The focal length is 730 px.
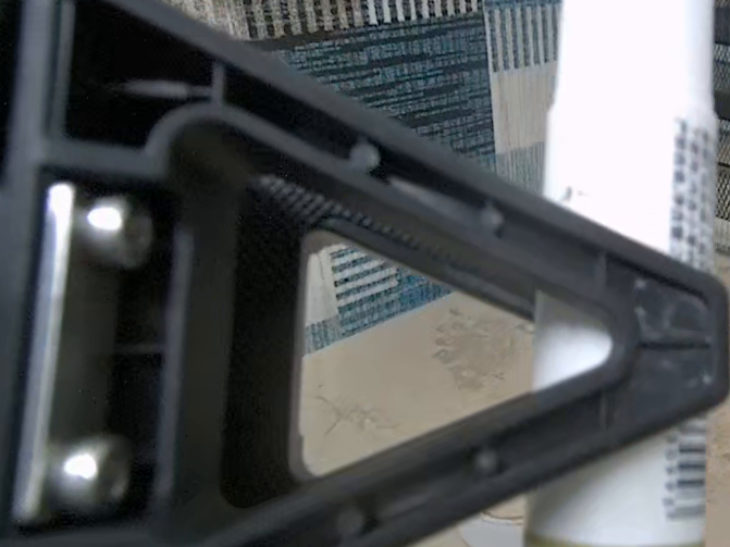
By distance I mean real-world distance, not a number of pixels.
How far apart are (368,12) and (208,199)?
66.5 cm

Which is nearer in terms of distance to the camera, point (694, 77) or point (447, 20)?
point (694, 77)

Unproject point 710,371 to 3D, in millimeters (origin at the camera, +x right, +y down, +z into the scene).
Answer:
(42, 11, 82)

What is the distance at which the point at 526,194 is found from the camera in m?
0.08

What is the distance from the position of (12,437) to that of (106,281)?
0.01m

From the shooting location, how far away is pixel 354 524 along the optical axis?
0.258 ft

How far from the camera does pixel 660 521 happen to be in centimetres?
8.5

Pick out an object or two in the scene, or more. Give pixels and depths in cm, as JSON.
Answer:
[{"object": "white glue stick", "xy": [627, 114], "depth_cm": 9.2}]

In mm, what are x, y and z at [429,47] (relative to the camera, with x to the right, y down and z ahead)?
(70, -212, 748)

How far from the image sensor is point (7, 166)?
0.251ft

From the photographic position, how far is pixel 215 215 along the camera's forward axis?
86mm

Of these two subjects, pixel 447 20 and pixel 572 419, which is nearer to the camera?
pixel 572 419

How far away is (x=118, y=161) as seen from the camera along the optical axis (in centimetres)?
7.6

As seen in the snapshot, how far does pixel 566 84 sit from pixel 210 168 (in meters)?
0.05

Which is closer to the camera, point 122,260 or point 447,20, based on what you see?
point 122,260

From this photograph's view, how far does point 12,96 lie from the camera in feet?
0.26

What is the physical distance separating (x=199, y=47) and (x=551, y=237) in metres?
0.04

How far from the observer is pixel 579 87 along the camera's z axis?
97 mm
